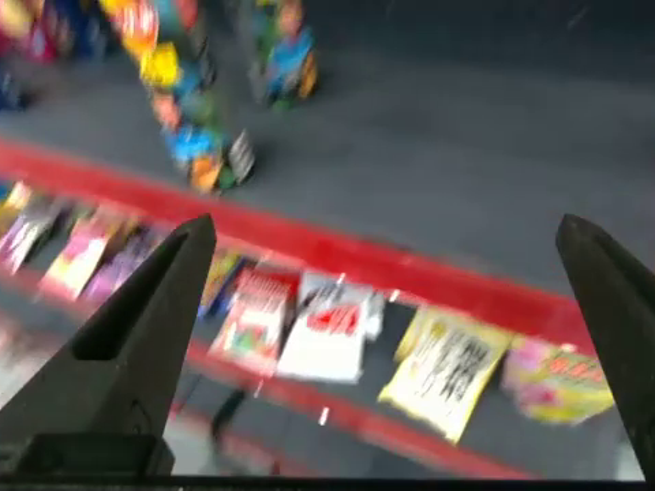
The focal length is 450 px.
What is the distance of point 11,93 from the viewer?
0.562 metres

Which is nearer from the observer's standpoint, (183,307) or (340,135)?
(183,307)

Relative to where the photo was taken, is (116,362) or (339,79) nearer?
(116,362)

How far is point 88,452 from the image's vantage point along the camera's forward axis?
0.207ft

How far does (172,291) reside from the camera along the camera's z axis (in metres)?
0.097

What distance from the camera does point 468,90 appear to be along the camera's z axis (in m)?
0.484

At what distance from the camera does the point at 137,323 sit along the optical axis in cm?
8.8

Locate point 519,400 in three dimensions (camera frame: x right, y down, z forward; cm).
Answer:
(29.1, 23.6, 67.4)

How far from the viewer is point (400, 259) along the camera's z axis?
0.345 meters

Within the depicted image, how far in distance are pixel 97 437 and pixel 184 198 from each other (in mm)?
383

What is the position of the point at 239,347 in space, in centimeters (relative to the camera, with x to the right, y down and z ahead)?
(-15.1, 17.6, 78.8)

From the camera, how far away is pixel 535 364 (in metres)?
0.589

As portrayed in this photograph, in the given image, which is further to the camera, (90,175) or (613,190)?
(90,175)

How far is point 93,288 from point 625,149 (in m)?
0.916

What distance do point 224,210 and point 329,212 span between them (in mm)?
96

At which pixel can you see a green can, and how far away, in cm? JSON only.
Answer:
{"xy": [209, 123], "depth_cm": 35.0}

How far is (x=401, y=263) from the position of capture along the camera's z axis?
0.345 metres

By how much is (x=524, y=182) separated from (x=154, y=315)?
1.183 feet
